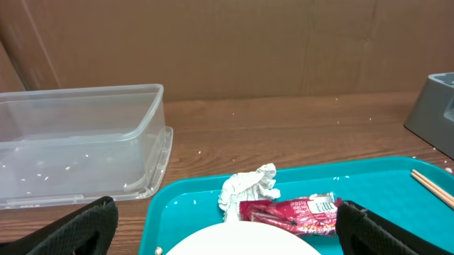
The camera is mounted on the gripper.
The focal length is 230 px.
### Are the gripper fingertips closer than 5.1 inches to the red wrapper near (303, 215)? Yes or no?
No

